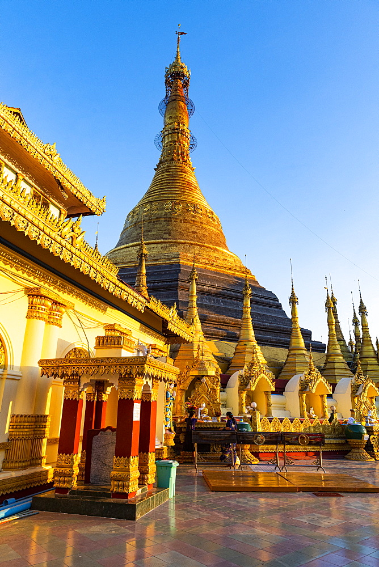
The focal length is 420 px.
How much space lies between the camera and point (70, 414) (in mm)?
6879

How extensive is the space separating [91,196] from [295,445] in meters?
11.7

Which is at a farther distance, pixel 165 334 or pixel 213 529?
pixel 165 334

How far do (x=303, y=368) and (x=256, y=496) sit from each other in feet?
50.8

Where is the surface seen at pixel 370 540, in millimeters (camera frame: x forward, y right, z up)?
(5148, 2204, -3128)

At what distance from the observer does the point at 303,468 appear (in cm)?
1227

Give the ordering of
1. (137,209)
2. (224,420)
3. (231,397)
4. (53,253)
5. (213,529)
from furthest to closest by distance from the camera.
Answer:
(137,209), (231,397), (224,420), (53,253), (213,529)

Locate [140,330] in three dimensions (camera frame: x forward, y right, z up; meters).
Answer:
(12.44, -1.42, -1.39)

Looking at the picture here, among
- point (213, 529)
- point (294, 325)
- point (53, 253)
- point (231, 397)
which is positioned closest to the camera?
point (213, 529)

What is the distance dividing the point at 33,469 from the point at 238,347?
15.4 meters

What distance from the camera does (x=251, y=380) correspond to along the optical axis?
1703cm

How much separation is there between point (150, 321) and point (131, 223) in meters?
22.0

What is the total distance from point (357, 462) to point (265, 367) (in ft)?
22.8

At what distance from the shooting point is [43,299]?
744 centimetres

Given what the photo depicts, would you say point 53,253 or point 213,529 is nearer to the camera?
point 213,529

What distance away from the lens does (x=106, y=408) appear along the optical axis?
9.12m

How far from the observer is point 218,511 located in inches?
259

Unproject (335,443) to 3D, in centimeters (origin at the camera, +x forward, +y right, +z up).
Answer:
(1655, 569, -626)

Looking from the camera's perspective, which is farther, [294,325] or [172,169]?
[172,169]

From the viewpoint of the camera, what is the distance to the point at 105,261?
8711 mm

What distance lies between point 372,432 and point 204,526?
12894mm

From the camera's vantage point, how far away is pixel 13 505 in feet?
19.9

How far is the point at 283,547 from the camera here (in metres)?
4.84
